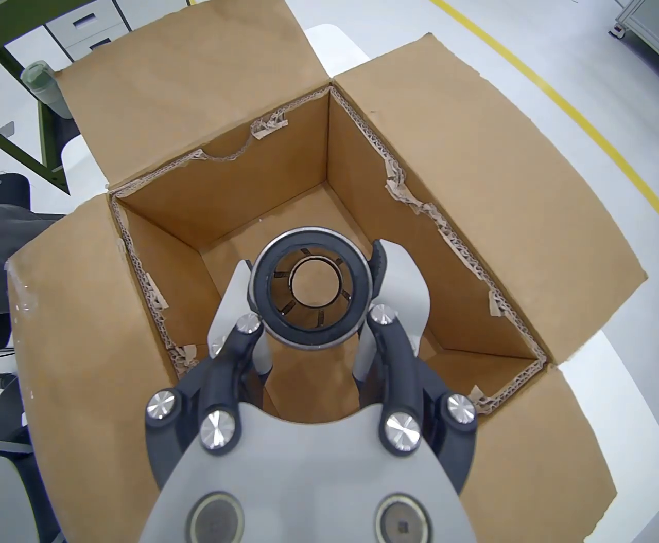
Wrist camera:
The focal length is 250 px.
Input: What depth does the camera see the open box at column 453, row 169 at? [mm]
Output: Estimated at 196 mm.
Input: If I'm looking through this camera, how far away is pixel column 504, row 410? [mm]
Output: Approximately 152 mm.
Input: Give me the range from the camera to pixel column 527, row 14. [mm]
Output: Depth: 1469 mm.
Input: depth of pixel column 70, row 397
[mm]
Output: Around 157 mm.
Input: Let me know the depth of pixel column 202, row 100. [mm]
Output: Somewhere near 213 mm.
Input: I need to know: is pixel column 221, row 75 over 390 mm from the camera?
Output: no
